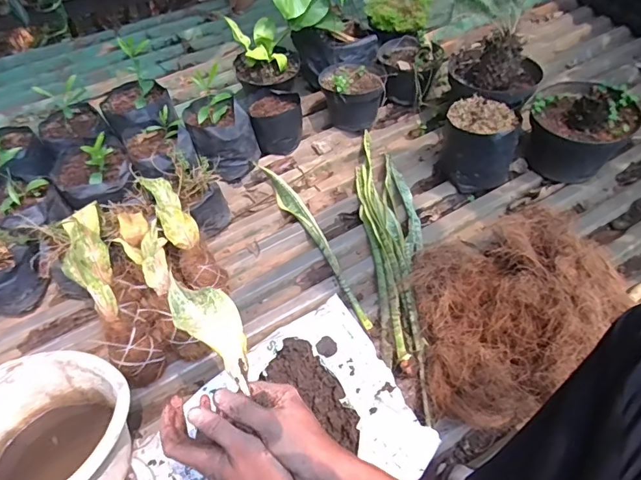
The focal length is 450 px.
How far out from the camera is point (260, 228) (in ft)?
3.313

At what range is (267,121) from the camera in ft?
3.544

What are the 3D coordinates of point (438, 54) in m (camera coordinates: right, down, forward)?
(0.299, -0.471, 1.133)

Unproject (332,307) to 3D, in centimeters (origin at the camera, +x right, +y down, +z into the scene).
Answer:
(2.3, 12.4, 82.5)

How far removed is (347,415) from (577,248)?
1.661 ft

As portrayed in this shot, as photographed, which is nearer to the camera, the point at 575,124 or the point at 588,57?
the point at 575,124

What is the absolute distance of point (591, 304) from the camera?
69.3 centimetres

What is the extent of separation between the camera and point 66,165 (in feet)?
3.105

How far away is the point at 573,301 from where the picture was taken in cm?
68.6

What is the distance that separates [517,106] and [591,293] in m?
0.471

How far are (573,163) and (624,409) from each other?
779 millimetres

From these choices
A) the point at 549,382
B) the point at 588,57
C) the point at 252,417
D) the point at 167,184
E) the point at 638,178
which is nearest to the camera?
the point at 252,417

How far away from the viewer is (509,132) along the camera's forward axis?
0.906 metres

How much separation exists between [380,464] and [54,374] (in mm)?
498

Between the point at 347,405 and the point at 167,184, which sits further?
the point at 167,184

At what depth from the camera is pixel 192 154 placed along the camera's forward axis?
0.970m

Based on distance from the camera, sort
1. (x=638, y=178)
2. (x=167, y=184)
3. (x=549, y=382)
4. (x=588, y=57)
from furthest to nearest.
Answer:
(x=588, y=57), (x=638, y=178), (x=167, y=184), (x=549, y=382)

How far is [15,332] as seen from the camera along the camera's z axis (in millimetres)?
856

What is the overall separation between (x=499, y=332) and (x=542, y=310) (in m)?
0.077

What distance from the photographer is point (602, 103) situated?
92.0cm

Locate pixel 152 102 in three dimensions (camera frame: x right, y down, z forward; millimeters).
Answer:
(-394, -324, 1046)

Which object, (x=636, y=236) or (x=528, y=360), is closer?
(x=528, y=360)

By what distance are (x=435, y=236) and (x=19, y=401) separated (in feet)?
2.669
